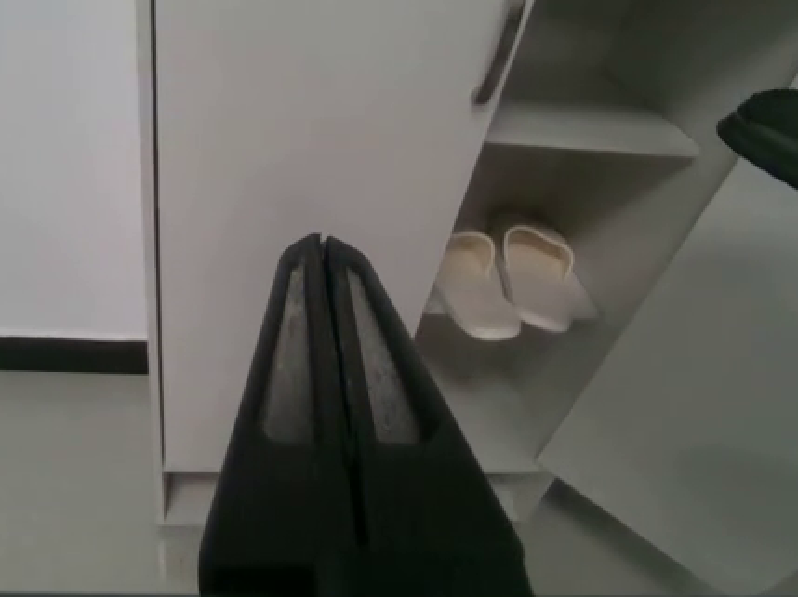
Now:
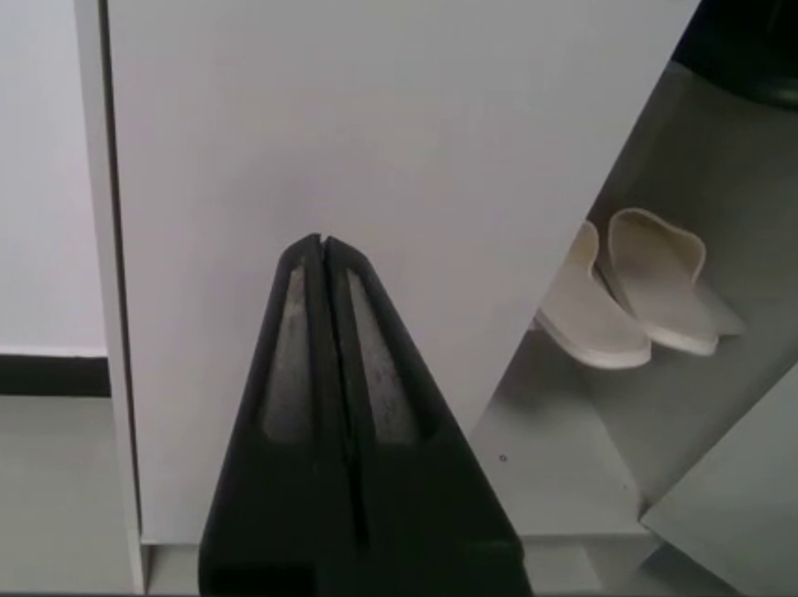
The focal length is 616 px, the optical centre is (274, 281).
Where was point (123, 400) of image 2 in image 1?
[164, 357]
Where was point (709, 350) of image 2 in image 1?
[564, 328]
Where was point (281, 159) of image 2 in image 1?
[264, 210]
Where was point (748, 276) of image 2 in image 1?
[599, 276]
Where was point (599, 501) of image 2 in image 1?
[507, 444]
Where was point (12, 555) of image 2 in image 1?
[63, 489]
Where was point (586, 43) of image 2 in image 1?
[432, 149]
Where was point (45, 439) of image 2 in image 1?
[84, 404]
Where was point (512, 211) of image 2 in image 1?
[403, 238]
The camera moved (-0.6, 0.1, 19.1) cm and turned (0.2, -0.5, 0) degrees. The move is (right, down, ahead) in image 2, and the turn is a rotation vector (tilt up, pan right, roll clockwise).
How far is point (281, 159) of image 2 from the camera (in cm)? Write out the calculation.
Same point in image 1: (264, 210)
Lens distortion: small
Without the rotation = (264, 210) rotated by (-0.2, 0.5, 0) degrees = (269, 212)
Shift in y = 212 - 159 = 53 px
Pixels from centre = 212 - 281 = -69 px
Depth = (focal length * move down - pixels from centre * move ahead) / shift = (616 * 0.1 - (-69) * 19.1) / 53 = (61.6 - (-1317.9)) / 53 = 1379.5 / 53 = 26.0 cm
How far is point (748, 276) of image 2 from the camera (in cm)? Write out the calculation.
Same point in image 1: (599, 276)
Lens distortion: small
Without the rotation = (599, 276) rotated by (-0.2, 0.5, 0) degrees = (606, 278)
Shift in x = 606 - 748 = -142 px
Pixels from centre = 606 - 274 = 332 px
Depth = (focal length * move right - pixels from centre * move ahead) / shift = (616 * (-0.6) - 332 * 19.1) / (-142) = (-369.6 - 6341.2) / (-142) = -6710.8 / (-142) = 47.3 cm
